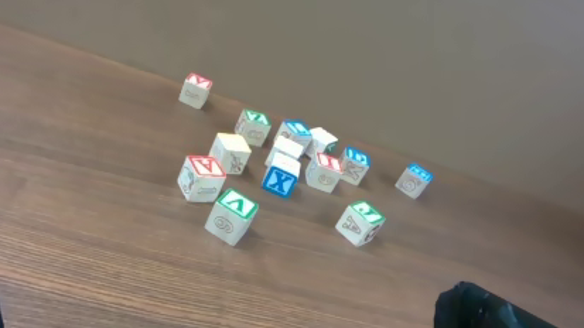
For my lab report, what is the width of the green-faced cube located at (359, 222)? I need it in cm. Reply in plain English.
To fit around the green-faced cube located at (359, 222), the fingers should spread 3.6 centimetres.
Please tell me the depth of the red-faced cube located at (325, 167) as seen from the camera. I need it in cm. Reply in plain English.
The camera is separated from the red-faced cube located at (325, 167) by 50.0 centimetres.
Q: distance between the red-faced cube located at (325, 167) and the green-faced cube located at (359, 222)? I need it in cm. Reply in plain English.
The real-world distance between the red-faced cube located at (325, 167) and the green-faced cube located at (359, 222) is approximately 7.9 centimetres.
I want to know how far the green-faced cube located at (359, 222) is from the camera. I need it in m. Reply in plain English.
Looking through the camera, the green-faced cube located at (359, 222) is about 0.443 metres away.
